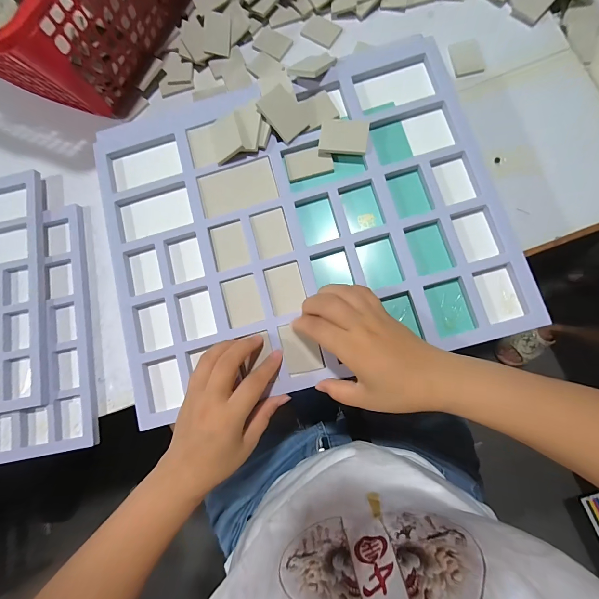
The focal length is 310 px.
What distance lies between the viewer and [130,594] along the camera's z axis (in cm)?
26.3

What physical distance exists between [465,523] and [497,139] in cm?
47.1

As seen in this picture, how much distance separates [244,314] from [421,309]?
185 mm

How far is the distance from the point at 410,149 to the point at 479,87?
0.715ft

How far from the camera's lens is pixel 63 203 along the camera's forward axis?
50.1cm

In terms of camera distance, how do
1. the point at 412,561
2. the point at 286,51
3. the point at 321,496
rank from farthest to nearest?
1. the point at 286,51
2. the point at 321,496
3. the point at 412,561

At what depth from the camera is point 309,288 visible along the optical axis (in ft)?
1.12

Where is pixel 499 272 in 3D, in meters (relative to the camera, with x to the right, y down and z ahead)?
(0.208, -0.028, 0.326)

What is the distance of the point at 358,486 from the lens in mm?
292

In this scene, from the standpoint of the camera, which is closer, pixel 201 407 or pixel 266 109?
pixel 201 407

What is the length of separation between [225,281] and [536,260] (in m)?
1.15

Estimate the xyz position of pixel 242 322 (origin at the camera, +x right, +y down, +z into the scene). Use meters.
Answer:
(-0.061, 0.025, 0.336)

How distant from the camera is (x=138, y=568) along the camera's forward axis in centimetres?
26.4

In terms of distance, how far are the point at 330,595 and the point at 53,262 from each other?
53.1 cm

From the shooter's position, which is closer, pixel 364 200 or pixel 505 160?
pixel 364 200

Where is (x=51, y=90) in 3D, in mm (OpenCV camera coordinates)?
(-354, -298, 445)

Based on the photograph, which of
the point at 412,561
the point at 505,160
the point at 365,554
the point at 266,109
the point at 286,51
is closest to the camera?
the point at 412,561

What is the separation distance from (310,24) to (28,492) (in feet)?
5.64

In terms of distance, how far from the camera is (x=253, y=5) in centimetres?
49.0

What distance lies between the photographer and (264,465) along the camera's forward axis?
0.45 meters

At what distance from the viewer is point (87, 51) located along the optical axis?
0.41m

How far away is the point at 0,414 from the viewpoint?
43.9cm

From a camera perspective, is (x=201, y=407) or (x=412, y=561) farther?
(x=201, y=407)
